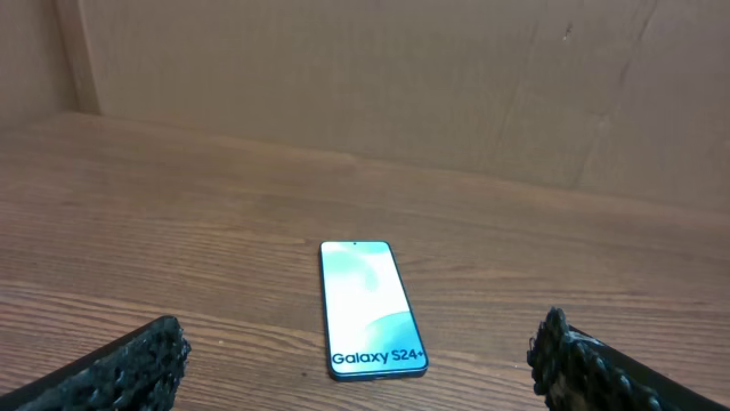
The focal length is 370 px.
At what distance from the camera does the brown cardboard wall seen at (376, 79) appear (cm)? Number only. 56.4
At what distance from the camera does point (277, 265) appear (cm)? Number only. 36.3
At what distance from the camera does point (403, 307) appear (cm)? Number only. 32.2
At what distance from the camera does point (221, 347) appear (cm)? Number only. 27.7
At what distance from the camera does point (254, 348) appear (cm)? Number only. 28.0
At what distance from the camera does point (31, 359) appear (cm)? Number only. 25.2
